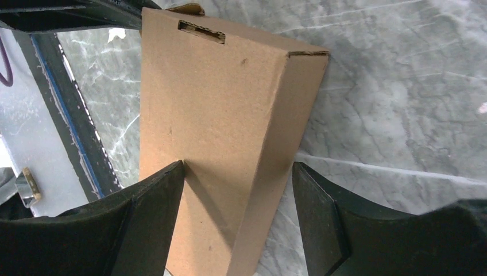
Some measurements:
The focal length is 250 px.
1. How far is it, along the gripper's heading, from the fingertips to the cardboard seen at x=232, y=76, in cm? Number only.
0.7
